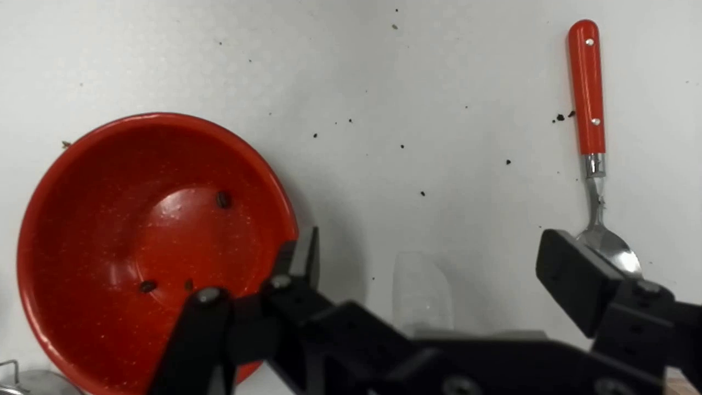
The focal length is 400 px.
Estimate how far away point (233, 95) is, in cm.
28.3
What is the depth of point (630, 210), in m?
0.262
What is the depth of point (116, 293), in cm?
27.6
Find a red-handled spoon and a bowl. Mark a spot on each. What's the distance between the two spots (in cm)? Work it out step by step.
Red-handled spoon: pixel (589, 93), depth ≈ 25.2 cm
Bowl: pixel (164, 241), depth ≈ 28.5 cm
Gap in the image plane ≈ 29.8 cm
Depth gap = 28.5 − 25.2 = 3.3 cm
Straight-line distance = √(gap in the image plane² + depth gap²) = √(29.8² + 3.3²) = 30.0 cm
